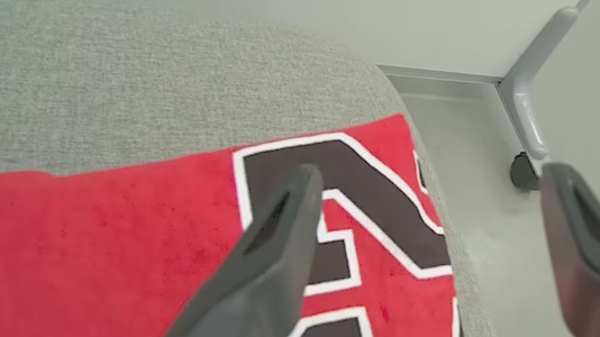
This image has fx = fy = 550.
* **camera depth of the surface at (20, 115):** 10in
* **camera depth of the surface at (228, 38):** 14in
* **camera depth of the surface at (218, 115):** 12in
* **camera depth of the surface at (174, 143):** 11in
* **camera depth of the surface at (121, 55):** 12in
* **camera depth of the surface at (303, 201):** 4in
